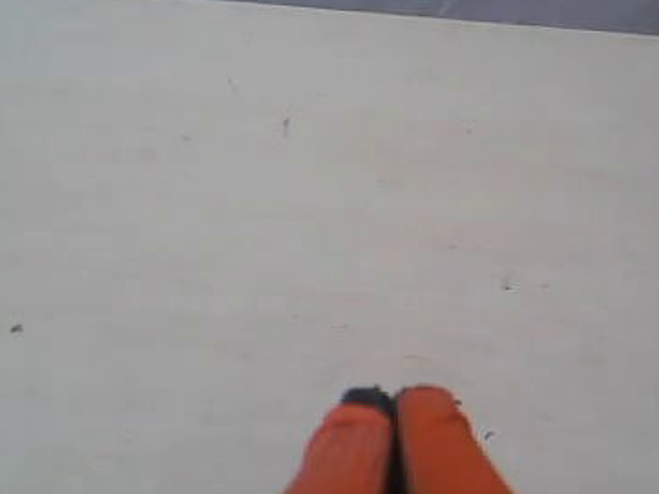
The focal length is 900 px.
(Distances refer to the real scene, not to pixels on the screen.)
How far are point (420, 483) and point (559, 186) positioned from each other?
0.415 m

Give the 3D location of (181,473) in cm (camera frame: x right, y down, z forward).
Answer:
(-5.2, 8.0, 32.8)

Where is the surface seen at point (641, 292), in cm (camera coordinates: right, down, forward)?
(14.6, 2.1, 41.3)

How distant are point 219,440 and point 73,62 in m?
0.342

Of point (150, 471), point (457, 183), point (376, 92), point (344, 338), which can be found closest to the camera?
point (150, 471)

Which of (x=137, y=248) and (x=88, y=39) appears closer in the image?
(x=137, y=248)

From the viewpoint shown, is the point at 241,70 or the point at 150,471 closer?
the point at 150,471

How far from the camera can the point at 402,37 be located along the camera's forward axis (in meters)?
0.643

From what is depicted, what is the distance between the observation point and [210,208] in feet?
1.507

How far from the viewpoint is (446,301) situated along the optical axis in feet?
1.329

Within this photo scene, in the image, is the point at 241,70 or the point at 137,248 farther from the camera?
the point at 241,70

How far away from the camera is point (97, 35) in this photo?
0.635m

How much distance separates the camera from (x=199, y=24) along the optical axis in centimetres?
65.3

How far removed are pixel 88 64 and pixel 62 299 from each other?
244 mm

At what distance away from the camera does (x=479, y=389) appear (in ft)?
1.188

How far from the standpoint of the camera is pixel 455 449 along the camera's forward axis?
9.8 cm

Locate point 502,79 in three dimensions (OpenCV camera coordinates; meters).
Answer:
(0.116, -0.113, 0.592)

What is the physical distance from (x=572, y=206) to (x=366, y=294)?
0.441 feet

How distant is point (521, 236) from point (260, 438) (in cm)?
17.9

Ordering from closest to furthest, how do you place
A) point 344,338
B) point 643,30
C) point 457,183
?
point 344,338 < point 457,183 < point 643,30

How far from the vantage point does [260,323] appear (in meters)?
0.392

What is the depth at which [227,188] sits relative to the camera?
1.560 ft

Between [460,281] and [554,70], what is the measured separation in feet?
0.820
